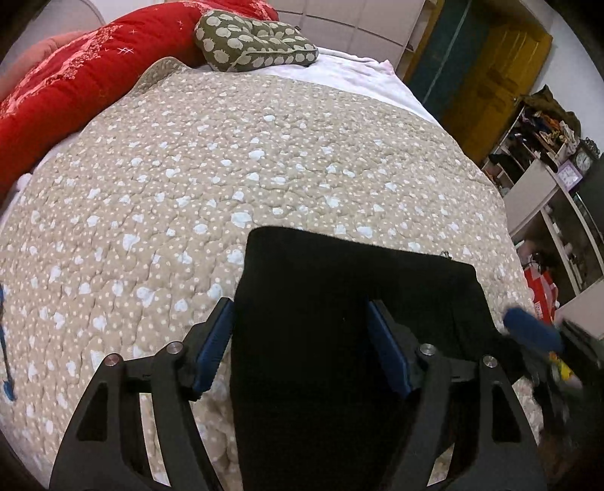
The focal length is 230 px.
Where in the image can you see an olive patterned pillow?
[253,45]

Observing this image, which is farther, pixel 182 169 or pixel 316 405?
pixel 182 169

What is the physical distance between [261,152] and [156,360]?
236 millimetres

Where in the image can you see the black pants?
(339,309)

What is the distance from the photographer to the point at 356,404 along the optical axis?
0.104 meters

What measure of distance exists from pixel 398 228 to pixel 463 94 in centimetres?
318.7

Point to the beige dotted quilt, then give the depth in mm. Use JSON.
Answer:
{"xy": [226, 170], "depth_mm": 221}

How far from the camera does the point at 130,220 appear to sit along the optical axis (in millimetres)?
163

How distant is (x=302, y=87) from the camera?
0.412m

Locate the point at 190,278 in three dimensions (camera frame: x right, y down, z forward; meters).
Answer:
(-0.076, 0.022, 0.150)

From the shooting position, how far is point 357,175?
0.867ft

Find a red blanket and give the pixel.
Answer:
(68, 83)

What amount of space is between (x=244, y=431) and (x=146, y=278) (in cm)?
12.0

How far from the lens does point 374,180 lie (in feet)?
0.880

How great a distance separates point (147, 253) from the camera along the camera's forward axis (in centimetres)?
15.1

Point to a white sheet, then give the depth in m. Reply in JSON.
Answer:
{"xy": [359, 76], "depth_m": 0.624}

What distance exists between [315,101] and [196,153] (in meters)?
0.254

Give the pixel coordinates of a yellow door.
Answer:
[490,76]

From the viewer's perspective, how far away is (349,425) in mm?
97

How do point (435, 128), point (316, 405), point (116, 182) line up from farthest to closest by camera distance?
point (435, 128)
point (116, 182)
point (316, 405)

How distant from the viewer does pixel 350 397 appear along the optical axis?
0.347 feet

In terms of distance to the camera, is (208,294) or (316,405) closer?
(316,405)

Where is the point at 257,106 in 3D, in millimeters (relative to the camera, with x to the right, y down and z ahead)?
(-63, -215, 306)
